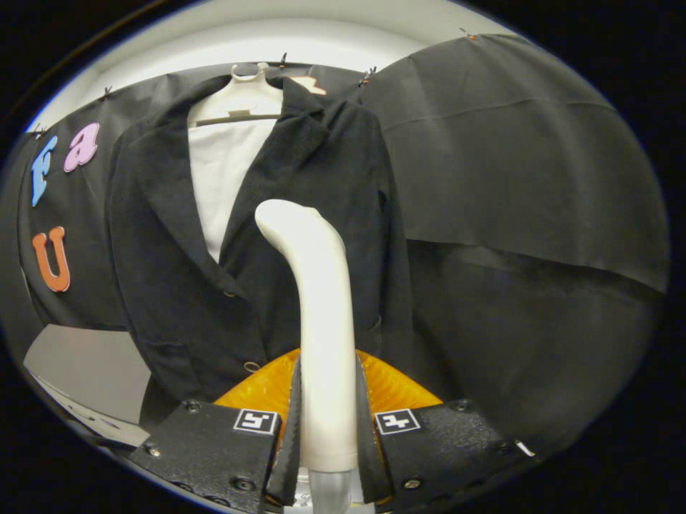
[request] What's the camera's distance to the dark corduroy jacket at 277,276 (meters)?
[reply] About 0.219 m
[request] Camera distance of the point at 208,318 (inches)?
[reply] About 7.8 in
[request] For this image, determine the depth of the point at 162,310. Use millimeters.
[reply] About 180 mm
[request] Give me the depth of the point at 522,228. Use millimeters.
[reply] About 320 mm
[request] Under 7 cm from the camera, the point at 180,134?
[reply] No
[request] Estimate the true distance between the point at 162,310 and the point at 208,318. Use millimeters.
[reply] About 56 mm
